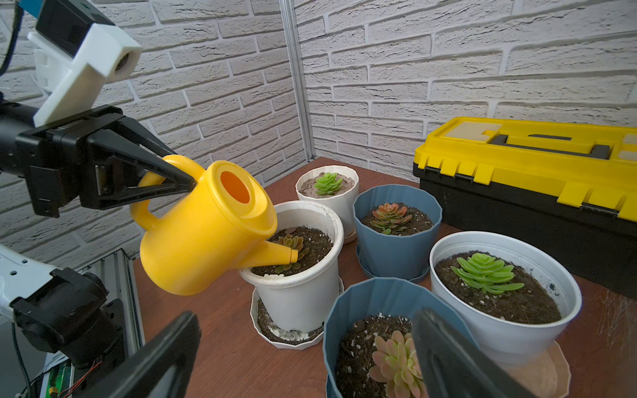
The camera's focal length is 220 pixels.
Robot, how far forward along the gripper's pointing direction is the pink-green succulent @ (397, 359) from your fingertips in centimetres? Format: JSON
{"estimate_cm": 6.5}
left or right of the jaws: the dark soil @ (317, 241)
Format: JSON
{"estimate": "right"}
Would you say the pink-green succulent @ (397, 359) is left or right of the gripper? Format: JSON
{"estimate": "right"}
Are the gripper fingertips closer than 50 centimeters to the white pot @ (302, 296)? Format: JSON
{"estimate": true}
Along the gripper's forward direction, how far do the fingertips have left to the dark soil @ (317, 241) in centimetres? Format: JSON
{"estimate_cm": 24.6}
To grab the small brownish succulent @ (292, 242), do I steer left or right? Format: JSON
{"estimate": "left"}
